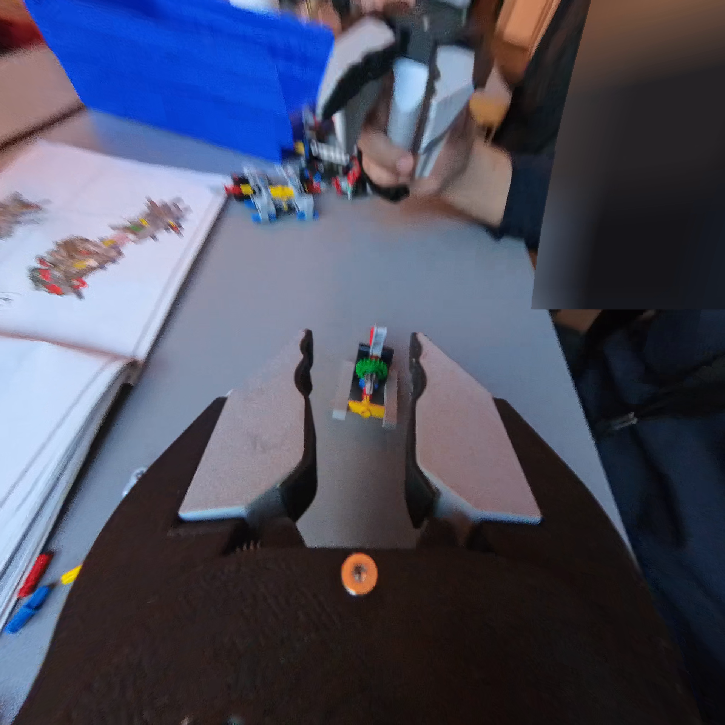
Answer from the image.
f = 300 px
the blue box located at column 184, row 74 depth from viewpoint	13.1 inches.
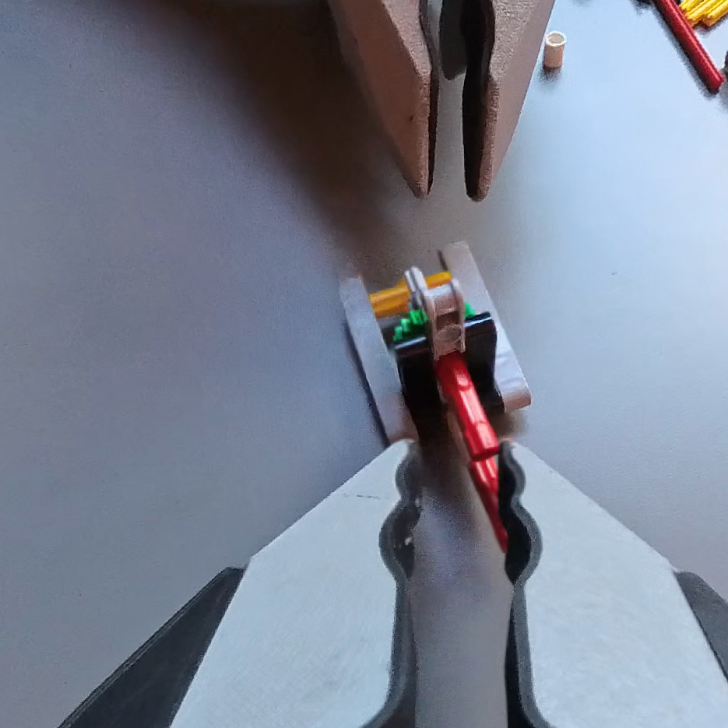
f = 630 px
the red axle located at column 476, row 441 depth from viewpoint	5.8 inches.
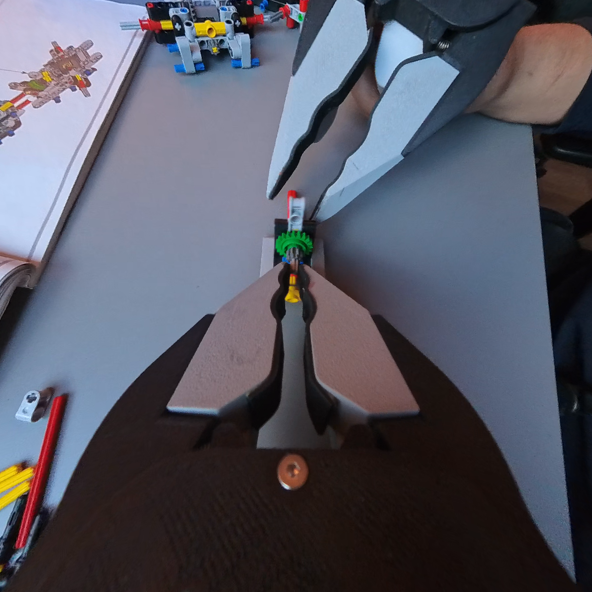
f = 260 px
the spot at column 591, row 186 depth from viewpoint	45.8 inches.
